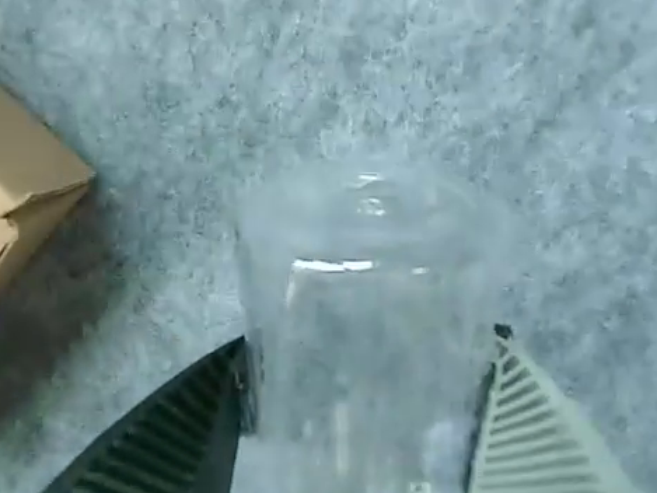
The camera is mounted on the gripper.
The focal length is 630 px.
**Question:** Do you think the surface at (x=541, y=191) or the surface at (x=73, y=481) is closer to the camera? Answer in a sentence.
**Answer:** Between the surface at (x=541, y=191) and the surface at (x=73, y=481), the one closer to the camera is the surface at (x=73, y=481).

**Question:** What depth would a depth sensor at the camera report for the surface at (x=17, y=292)? Round it. Answer in a sentence.
**Answer:** The surface at (x=17, y=292) sits 0.16 m from the camera.

**Question:** Estimate how far from the lens the surface at (x=137, y=476) is. Round it. Answer in a sentence.
**Answer:** The camera is separated from the surface at (x=137, y=476) by 0.09 m.

**Question:** Given 0.3 m, is the surface at (x=638, y=90) nearer the camera than that? Yes or no?
**Answer:** Yes.

**Question:** Determine whether the surface at (x=24, y=387) is located at a distance greater than 0.29 m from the camera. Yes or no?
**Answer:** No.

